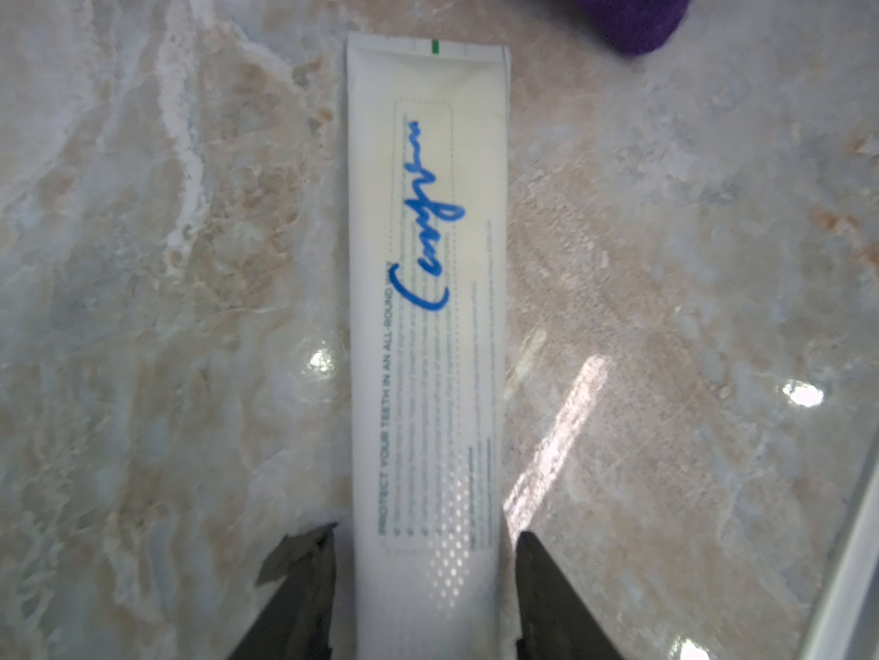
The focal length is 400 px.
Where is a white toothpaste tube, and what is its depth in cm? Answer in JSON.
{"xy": [429, 98], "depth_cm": 11.7}
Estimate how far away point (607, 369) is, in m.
0.115
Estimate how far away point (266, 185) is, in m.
0.113
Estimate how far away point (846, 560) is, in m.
0.112
